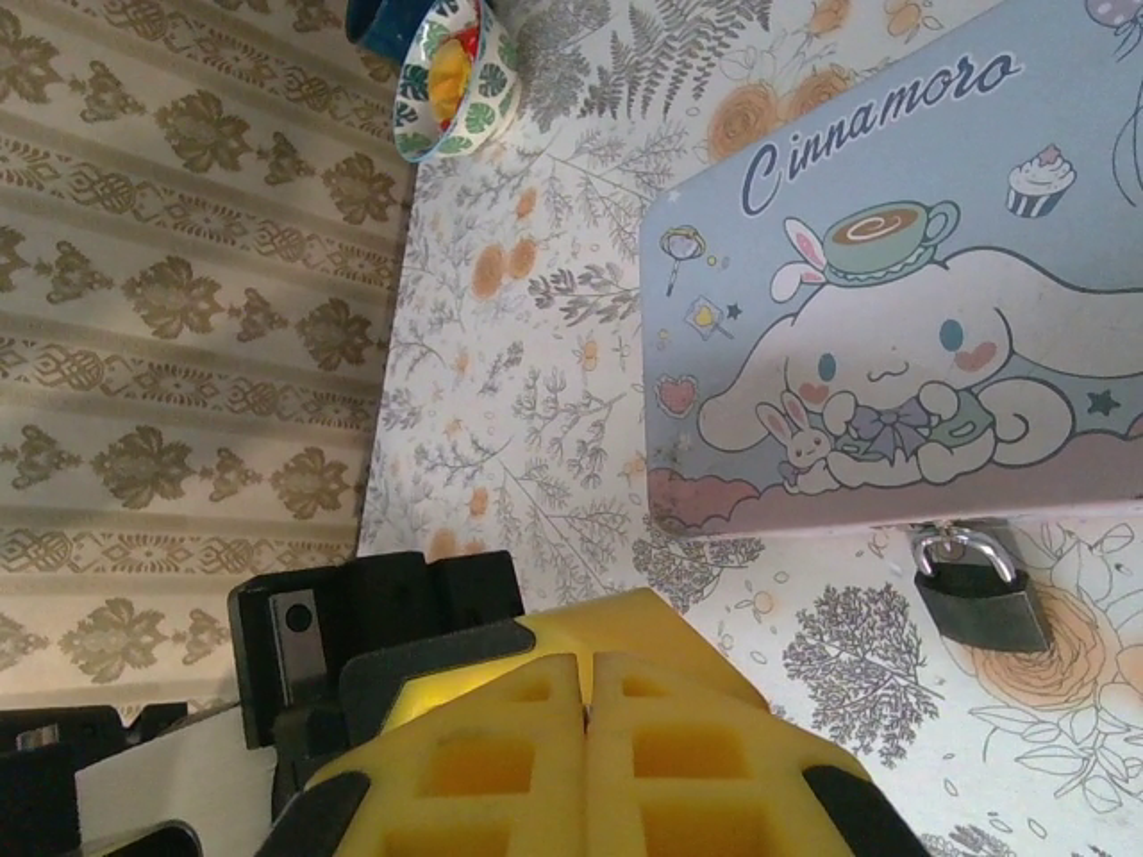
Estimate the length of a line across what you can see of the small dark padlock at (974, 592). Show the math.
Physical size ≈ 3.1 cm
Edges: (930, 613), (1023, 571)
Apparent size = √((1023 - 930)² + (613 - 571)²) = 102 px
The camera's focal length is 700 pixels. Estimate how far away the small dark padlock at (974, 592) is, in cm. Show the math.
Depth = focal length · physical size / apparent size = 700 · 3.1 / 102 = 21.3 cm
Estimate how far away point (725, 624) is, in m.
0.303
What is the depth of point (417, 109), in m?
0.525
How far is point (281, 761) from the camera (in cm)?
14.2
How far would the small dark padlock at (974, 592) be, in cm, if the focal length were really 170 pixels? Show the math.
Depth = focal length · physical size / apparent size = 170 · 3.1 / 102 = 5.2 cm
